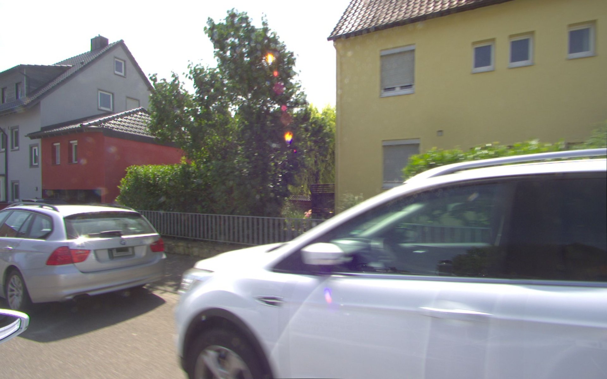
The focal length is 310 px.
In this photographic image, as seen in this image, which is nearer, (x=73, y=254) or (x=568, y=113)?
(x=73, y=254)

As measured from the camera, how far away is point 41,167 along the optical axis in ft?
58.5

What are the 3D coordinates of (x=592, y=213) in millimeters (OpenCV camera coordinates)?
(1164, 69, 1252)

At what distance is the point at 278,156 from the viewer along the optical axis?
8742mm

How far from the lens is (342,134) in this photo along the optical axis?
33.4 ft

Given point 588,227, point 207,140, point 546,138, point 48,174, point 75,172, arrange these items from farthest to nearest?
point 48,174
point 75,172
point 207,140
point 546,138
point 588,227

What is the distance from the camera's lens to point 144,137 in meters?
17.0

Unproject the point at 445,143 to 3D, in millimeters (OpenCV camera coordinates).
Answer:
(4012, -1405, 8799)

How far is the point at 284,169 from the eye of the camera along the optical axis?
9023mm

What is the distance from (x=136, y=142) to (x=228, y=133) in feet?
31.1

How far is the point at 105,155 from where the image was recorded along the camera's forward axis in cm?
1512

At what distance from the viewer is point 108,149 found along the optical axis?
15.2 meters

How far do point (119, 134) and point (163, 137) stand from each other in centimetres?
905

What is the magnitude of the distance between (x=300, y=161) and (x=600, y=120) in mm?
7428

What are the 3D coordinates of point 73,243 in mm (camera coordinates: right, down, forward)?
(-2905, 583, 3908)

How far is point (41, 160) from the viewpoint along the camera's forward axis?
18.1 meters

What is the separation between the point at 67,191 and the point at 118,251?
19.2 meters

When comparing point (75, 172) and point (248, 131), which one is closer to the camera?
point (248, 131)

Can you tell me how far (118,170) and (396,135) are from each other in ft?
45.0

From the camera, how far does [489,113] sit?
8.32 meters

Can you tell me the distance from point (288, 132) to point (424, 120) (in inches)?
178

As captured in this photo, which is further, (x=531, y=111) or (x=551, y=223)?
(x=531, y=111)

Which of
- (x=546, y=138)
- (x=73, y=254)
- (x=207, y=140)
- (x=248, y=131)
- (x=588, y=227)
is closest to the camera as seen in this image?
(x=588, y=227)
